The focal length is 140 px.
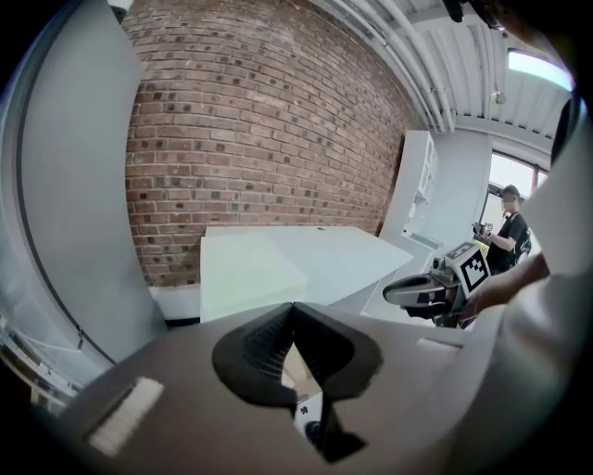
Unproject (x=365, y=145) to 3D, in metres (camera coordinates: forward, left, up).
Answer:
(0.967, -0.601, 0.758)

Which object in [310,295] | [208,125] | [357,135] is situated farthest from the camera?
[357,135]

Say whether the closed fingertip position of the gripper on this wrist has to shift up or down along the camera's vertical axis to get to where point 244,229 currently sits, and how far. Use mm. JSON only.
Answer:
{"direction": "up", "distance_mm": 88}

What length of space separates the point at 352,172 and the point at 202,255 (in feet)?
3.745

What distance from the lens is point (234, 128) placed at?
54.5cm

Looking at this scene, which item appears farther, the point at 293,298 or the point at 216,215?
the point at 216,215

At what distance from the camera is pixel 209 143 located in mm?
522

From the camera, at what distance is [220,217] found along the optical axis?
69.2 centimetres

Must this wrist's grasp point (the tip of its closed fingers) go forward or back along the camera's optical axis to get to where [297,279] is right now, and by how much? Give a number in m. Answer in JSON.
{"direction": "forward", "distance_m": 0.223}

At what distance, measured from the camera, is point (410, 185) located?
1180 mm

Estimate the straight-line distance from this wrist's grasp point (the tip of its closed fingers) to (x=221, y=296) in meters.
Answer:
0.210

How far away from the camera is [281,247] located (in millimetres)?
633

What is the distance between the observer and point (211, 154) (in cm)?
54.9

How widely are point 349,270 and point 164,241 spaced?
92.5 centimetres

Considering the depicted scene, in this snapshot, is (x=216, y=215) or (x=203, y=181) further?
(x=216, y=215)

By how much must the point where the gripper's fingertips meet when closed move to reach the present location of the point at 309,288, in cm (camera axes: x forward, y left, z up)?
(30.2, -4.3, -10.8)

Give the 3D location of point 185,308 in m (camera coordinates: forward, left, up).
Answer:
(0.734, 0.722, -0.488)

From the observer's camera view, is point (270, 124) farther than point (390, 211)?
No

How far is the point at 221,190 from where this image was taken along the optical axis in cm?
64.4

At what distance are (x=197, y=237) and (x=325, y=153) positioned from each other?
0.933 metres

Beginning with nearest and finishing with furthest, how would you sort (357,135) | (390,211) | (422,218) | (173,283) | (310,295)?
(310,295), (173,283), (357,135), (390,211), (422,218)

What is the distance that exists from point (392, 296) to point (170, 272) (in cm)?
100.8

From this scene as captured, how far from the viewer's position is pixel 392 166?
127.1 centimetres

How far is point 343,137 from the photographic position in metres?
0.844

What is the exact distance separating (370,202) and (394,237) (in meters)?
0.524

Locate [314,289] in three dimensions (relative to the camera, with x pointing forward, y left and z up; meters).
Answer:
(0.407, -0.064, -0.166)

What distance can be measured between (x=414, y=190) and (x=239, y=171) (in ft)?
5.334
